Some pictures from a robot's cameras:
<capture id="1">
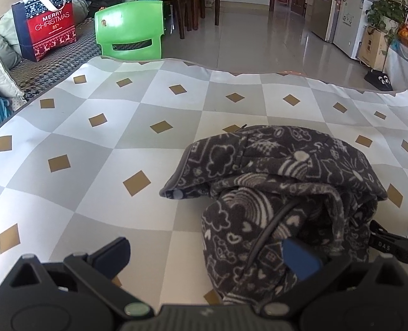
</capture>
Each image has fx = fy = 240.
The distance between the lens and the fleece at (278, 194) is 24.6 centimetres.
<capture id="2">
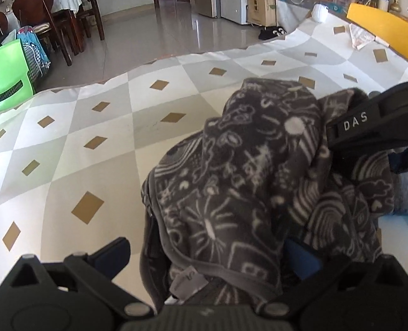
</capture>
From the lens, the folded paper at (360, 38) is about 55.7 centimetres away.
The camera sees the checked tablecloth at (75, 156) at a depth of 43.3 centimetres.
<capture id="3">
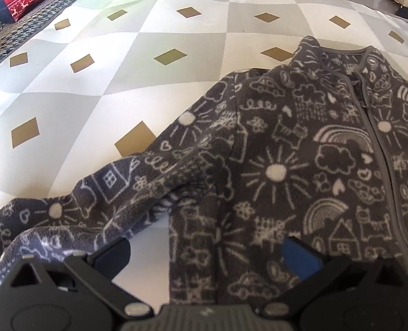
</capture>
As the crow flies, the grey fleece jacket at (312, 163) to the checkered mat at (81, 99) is 32.2 centimetres.
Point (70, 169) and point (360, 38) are 57.2 centimetres apart.
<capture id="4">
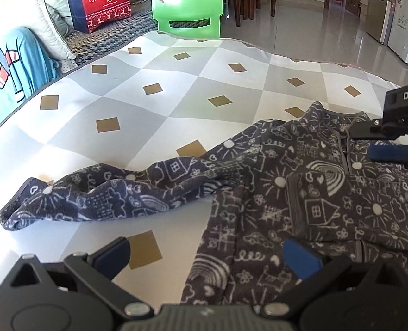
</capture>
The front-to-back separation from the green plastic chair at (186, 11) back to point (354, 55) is 80.6 centimetres.
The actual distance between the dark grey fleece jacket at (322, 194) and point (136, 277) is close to 26.0 centimetres.
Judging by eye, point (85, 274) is 7.4 centimetres from the camera.
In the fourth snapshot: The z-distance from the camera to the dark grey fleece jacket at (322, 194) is 28.6 centimetres.
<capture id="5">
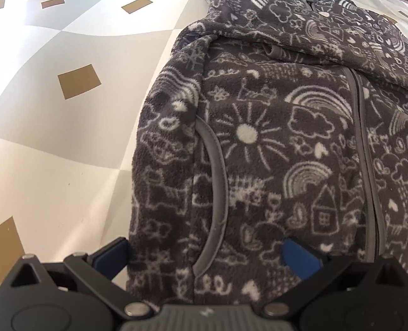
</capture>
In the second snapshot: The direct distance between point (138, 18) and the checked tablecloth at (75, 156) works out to 339.2 centimetres.
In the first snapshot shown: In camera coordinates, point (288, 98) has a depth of 67.5 centimetres.
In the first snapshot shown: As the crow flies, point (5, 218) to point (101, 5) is 166.4 centimetres.
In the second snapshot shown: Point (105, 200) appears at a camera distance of 32.4 centimetres.
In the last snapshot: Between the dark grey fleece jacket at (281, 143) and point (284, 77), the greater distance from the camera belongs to point (284, 77).
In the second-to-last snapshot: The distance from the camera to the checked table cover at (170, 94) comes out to 55.0 centimetres.
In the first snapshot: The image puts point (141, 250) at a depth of 32.3 centimetres.
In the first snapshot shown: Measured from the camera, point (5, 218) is 28.9 centimetres away.
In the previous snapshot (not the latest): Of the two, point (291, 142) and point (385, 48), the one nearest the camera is point (291, 142).
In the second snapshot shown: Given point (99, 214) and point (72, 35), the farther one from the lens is point (72, 35).
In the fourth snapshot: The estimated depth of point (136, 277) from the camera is 24.9 centimetres.
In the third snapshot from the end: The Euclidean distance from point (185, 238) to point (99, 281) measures 9.3 centimetres.
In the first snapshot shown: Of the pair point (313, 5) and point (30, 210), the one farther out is point (313, 5).
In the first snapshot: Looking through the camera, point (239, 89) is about 72.6 centimetres away.
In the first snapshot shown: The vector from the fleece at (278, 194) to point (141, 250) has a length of 21.2 centimetres.
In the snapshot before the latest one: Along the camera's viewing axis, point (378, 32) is 178.6 centimetres out.
